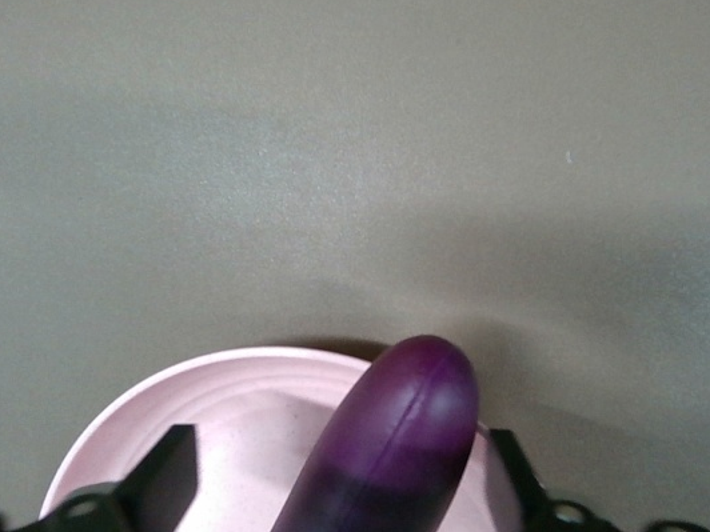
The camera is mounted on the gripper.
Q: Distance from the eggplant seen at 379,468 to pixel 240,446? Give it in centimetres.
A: 7.4
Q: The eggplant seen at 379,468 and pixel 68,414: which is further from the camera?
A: pixel 68,414
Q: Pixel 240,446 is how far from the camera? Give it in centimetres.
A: 18.2
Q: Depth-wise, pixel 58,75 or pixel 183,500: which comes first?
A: pixel 183,500
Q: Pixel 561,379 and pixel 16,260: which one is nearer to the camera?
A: pixel 561,379
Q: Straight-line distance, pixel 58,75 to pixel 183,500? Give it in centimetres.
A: 16.5
